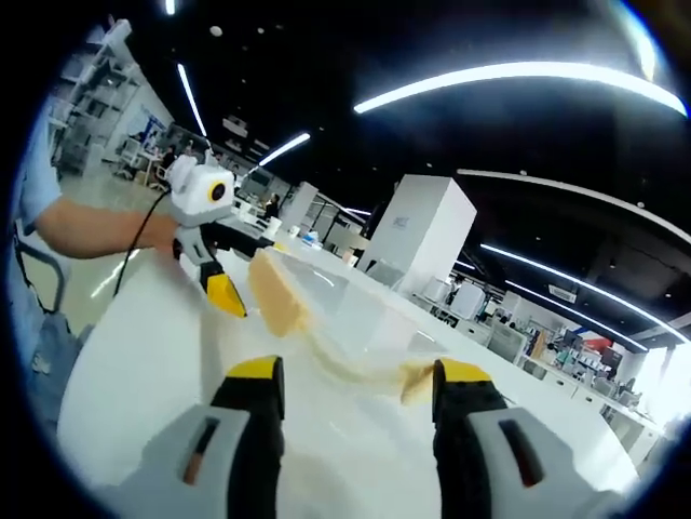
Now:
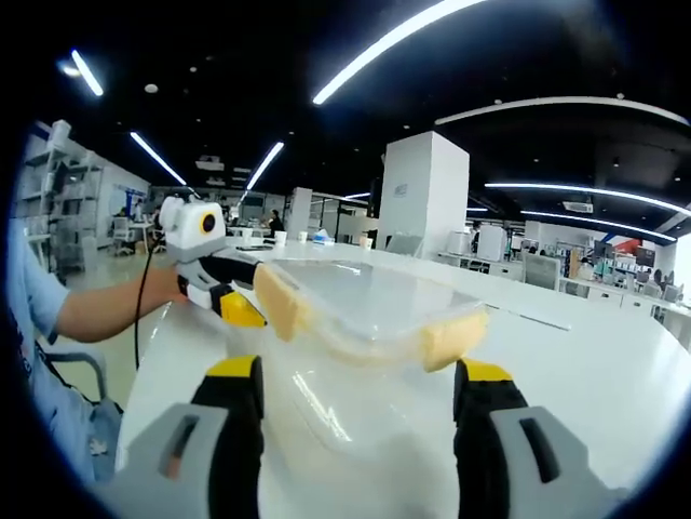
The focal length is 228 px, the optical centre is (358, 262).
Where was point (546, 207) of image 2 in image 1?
[531, 284]
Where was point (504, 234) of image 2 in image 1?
[483, 296]
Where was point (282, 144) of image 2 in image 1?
[308, 136]
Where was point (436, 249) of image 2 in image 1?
[413, 289]
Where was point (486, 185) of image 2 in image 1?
[481, 245]
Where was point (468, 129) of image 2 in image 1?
[485, 188]
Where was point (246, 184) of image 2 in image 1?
[260, 159]
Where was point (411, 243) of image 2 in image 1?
[393, 276]
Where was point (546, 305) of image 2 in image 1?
[501, 375]
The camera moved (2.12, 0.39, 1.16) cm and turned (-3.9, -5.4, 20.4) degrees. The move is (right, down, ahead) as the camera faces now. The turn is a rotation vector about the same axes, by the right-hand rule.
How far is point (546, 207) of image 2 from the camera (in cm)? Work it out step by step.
Same point in image 1: (531, 284)
Lens distortion: too large to triangulate
Depth by eye ≈ 438.1 cm
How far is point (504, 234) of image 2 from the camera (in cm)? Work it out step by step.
Same point in image 1: (483, 296)
Lens distortion: too large to triangulate
Depth by eye ≈ 223.5 cm
